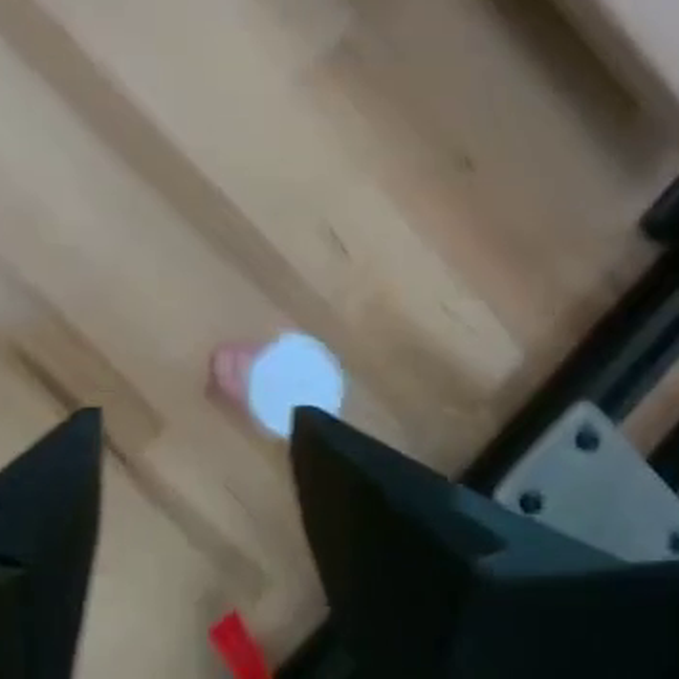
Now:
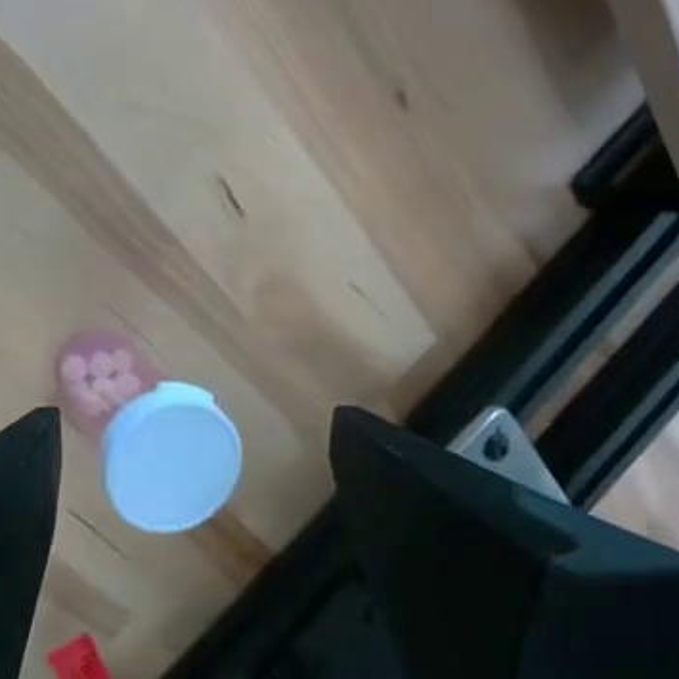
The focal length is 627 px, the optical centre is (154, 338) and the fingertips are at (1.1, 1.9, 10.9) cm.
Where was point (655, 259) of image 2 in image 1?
out of view
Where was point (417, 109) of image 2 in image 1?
[481, 169]
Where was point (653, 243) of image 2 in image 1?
out of view
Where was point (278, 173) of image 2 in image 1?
[373, 222]
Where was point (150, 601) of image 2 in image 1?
[281, 564]
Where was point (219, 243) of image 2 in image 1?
[331, 276]
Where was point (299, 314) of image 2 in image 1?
[397, 328]
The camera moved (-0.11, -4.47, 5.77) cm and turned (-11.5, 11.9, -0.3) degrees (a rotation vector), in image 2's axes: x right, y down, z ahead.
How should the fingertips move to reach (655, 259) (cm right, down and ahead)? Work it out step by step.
In image 1: out of view, so can't triangulate
Depth ≈ 19.7 cm
Right of the camera ≈ 16.0 cm
Down from the camera ≈ -2.5 cm
Offset = (right, down, depth) − fingertips = (16.0, -2.5, 19.7) − (1.1, 1.9, 10.9) = (14.9, -4.4, 8.8) cm
Between the fingers? no
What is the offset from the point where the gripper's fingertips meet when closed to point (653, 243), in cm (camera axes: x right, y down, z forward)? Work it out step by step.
In image 1: out of view, so can't triangulate
Depth ≈ 19.5 cm
Right of the camera ≈ 15.8 cm
Down from the camera ≈ -3.0 cm
Offset = (right, down, depth) − fingertips = (15.8, -3.0, 19.5) − (1.1, 1.9, 10.9) = (14.7, -4.9, 8.6) cm
Between the fingers? no
